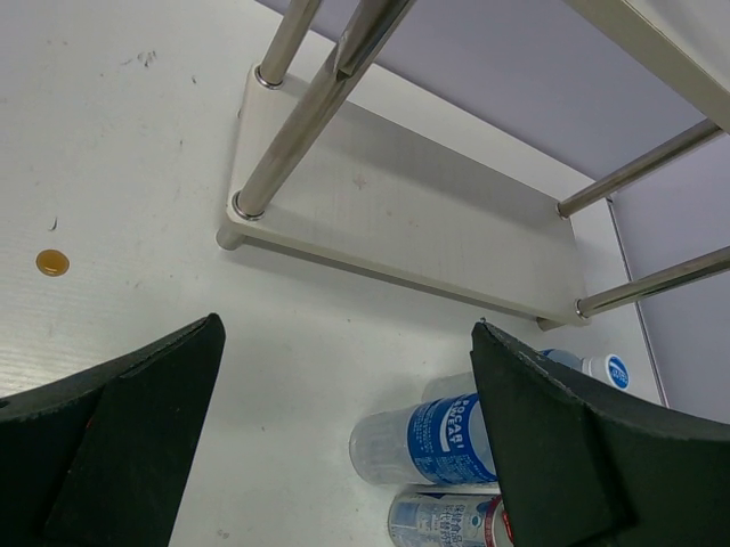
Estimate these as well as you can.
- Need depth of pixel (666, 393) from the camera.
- Depth: 80.6 cm.
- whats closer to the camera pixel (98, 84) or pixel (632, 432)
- Pixel (632, 432) is in front.
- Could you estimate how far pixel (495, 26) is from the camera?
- The camera is 62.6 cm from pixel (495, 26).
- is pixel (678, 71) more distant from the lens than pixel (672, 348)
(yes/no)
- no
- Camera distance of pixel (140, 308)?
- Roughly 37.4 cm.
